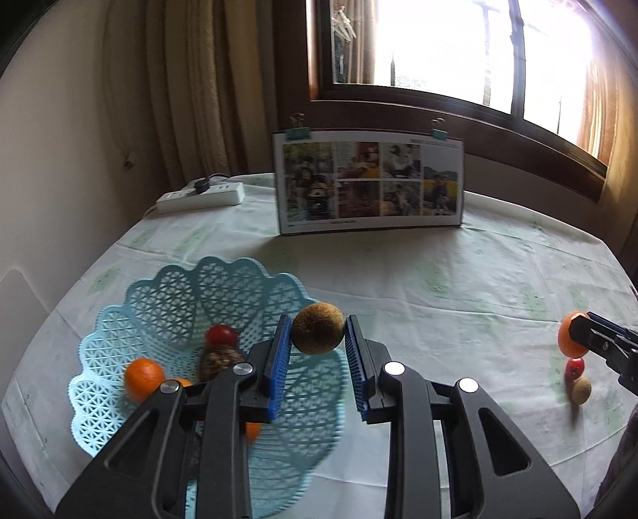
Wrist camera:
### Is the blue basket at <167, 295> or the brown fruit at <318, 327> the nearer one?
The brown fruit

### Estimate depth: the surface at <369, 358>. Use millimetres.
Around 85 millimetres

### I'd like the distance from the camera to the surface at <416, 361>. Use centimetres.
Around 18.5 centimetres

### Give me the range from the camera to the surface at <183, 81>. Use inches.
Around 19.7 inches

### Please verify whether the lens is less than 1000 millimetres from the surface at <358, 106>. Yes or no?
Yes

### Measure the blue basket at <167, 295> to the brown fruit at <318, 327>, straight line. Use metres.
Around 0.168 metres

